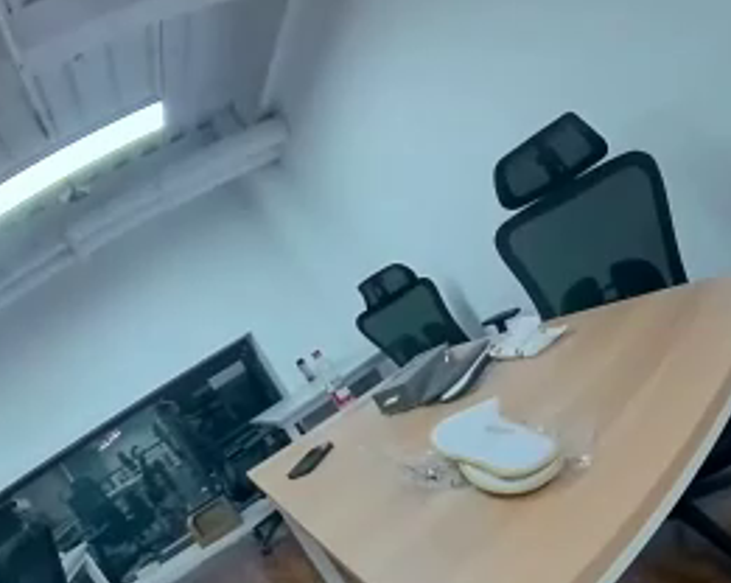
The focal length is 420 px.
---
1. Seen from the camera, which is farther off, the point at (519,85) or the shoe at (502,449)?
The point at (519,85)
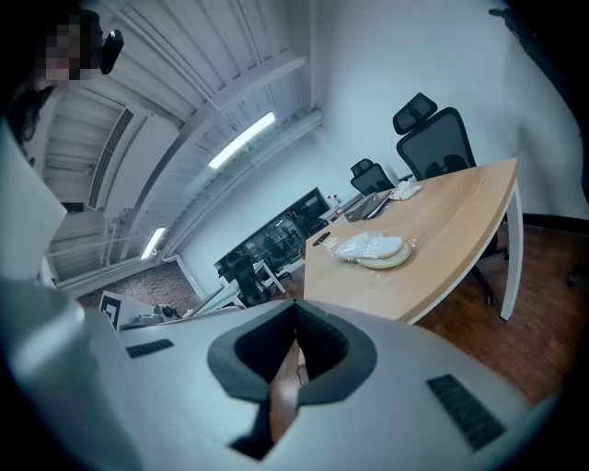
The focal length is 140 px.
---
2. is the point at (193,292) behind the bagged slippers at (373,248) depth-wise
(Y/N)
Y
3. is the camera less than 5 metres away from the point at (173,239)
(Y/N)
Y
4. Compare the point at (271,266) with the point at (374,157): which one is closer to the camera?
The point at (374,157)
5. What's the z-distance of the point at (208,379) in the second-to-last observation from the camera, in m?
3.19 metres
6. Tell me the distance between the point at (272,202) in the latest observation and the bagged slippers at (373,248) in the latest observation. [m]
3.19 metres
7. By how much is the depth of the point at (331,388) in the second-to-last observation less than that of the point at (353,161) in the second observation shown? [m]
1.10 metres
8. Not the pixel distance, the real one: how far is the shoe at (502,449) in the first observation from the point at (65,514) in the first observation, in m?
3.48 metres
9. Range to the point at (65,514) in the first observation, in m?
2.43 metres
